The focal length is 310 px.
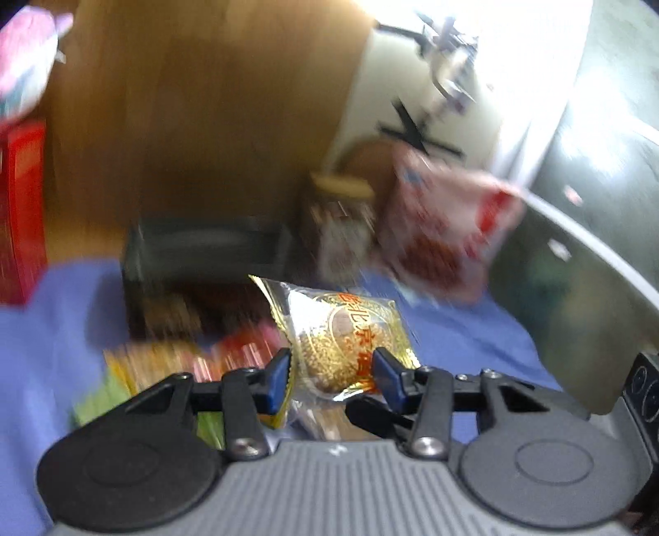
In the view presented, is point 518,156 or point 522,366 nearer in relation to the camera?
point 522,366

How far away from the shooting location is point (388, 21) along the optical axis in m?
0.328

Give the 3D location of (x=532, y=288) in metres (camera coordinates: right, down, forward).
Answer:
(0.421, 0.014, 0.567)

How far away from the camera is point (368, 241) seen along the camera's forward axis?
0.438 m

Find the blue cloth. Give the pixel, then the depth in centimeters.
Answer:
(453, 330), 44.4 centimeters

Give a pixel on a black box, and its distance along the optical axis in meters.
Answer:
[198,256], 0.282 meters

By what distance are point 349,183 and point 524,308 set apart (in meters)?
0.473

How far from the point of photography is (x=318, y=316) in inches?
6.24

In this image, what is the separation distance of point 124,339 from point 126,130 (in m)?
0.252

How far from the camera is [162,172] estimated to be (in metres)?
0.336

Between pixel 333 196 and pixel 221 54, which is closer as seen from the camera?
pixel 221 54

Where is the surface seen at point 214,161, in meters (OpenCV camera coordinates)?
(-0.164, -0.160, 0.362)

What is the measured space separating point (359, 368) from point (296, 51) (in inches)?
14.92

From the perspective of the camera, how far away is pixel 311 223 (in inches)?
16.54

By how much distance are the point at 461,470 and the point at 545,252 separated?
2.113 feet

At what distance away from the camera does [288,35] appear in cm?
28.9

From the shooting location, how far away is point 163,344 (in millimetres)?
249

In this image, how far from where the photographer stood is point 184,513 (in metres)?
0.036

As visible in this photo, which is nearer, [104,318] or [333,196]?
[104,318]
